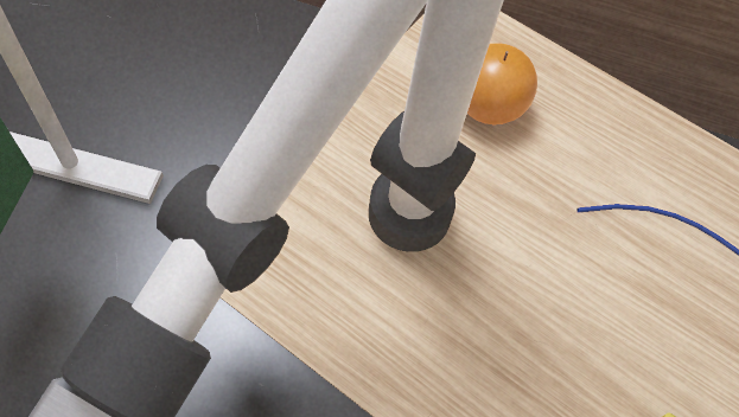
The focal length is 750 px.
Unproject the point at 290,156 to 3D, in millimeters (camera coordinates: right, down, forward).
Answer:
(-44, -29, 418)

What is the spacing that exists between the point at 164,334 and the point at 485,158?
1.250ft

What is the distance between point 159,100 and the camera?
2.353 feet

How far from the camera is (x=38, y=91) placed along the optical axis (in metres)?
0.57

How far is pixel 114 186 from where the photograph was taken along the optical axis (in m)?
0.66

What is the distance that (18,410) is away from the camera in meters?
0.57

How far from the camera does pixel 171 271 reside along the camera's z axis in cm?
44.6

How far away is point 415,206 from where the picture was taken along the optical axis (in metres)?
0.61

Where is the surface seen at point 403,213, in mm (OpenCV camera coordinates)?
(29, 4, 626)

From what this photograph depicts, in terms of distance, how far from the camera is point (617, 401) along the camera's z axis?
602 mm

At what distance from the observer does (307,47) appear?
39.1cm

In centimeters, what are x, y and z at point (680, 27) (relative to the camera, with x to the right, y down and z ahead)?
(40.3, -23.5, 98.1)

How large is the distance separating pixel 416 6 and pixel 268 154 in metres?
0.12

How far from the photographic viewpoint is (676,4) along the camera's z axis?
37.50 inches
